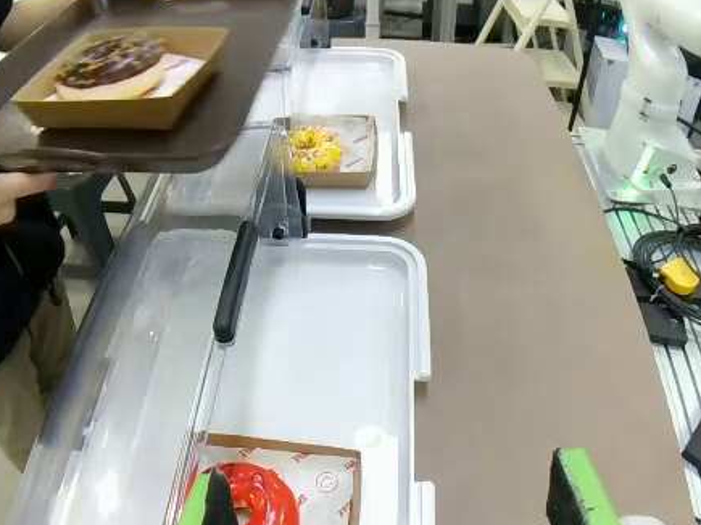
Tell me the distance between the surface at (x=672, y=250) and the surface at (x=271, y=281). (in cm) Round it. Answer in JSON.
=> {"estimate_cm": 67}
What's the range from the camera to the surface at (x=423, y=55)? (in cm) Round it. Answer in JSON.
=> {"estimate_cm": 102}
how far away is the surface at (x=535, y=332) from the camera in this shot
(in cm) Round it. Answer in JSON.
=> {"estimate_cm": 57}
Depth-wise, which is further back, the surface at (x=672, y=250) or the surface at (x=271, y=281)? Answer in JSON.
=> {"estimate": "surface at (x=672, y=250)"}
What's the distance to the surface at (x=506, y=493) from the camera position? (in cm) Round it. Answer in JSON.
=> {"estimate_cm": 45}
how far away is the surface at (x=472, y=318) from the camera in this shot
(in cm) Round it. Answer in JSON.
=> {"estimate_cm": 58}
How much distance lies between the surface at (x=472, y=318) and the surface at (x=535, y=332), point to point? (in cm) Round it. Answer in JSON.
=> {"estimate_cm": 7}
